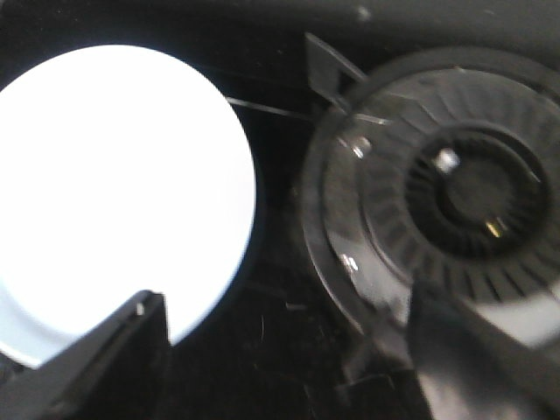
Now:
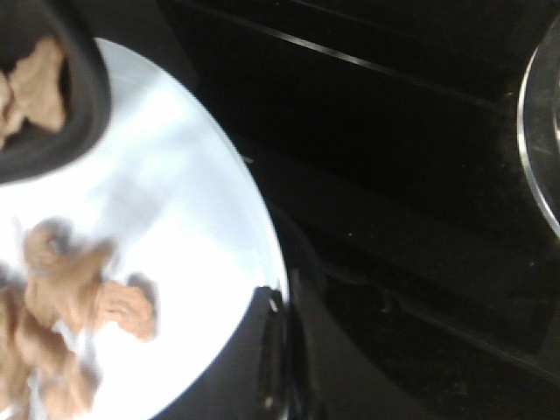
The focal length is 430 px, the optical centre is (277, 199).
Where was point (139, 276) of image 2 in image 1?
out of view
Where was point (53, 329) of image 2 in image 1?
out of view
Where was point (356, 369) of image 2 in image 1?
on the gripper
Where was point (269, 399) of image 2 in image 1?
on the gripper
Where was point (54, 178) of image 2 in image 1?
out of view
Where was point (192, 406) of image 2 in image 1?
on the gripper
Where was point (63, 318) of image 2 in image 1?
out of view
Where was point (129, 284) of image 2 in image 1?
out of view
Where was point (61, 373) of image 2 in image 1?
out of view
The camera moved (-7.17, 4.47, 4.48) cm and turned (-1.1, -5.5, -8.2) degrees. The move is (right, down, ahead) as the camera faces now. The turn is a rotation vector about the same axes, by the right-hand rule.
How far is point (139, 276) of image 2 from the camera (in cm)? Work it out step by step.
Match in image 1: out of view, so can't triangulate
Depth by eye ≈ 13.8 cm
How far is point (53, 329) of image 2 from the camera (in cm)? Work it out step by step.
Match in image 1: out of view, so can't triangulate
Depth by eye ≈ 13.8 cm
